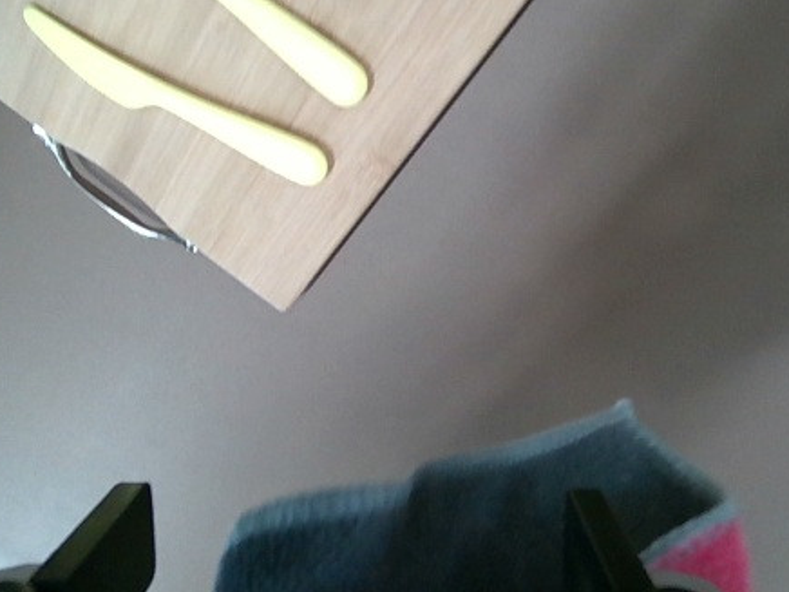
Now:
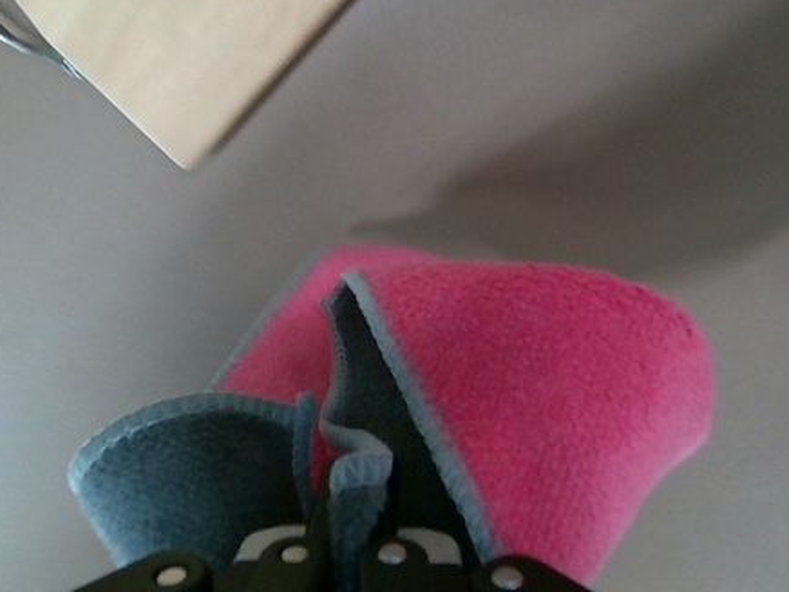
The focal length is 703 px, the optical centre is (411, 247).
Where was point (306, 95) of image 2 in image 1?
[368, 248]
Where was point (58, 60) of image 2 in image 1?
[181, 242]
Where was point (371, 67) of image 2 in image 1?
[415, 225]
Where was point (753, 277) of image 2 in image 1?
[744, 353]
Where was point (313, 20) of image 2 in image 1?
[366, 199]
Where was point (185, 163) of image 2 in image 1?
[283, 307]
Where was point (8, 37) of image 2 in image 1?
[144, 227]
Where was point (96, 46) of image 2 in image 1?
[209, 231]
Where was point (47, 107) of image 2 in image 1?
[176, 273]
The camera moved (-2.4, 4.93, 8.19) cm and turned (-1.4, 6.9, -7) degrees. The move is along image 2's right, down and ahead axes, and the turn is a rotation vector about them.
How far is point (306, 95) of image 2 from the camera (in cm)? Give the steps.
In image 1: (368, 248)
Lens distortion: small
With the camera's turn undone = (368, 248) rotated by (1.4, -6.9, 7) degrees = (283, 220)
Parallax in y = 220 - 95 = 125 px
Pixels from centre = 220 - 247 = -27 px
Depth = (focal length * move down - pixels from centre * move ahead) / parallax = (703 * 4.93 - (-27) * 8.19) / 125 = (3465.79 - (-221.13)) / 125 = 3686.92 / 125 = 29.5 cm
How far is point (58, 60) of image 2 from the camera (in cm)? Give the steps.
In image 1: (181, 242)
Lens distortion: small
With the camera's turn undone = (181, 242) rotated by (1.4, -6.9, 7) degrees = (86, 189)
Parallax in y = 189 - 60 = 129 px
Pixels from centre = 189 - 247 = -58 px
Depth = (focal length * move down - pixels from centre * move ahead) / parallax = (703 * 4.93 - (-58) * 8.19) / 129 = (3465.79 - (-475.02)) / 129 = 3940.81 / 129 = 30.5 cm
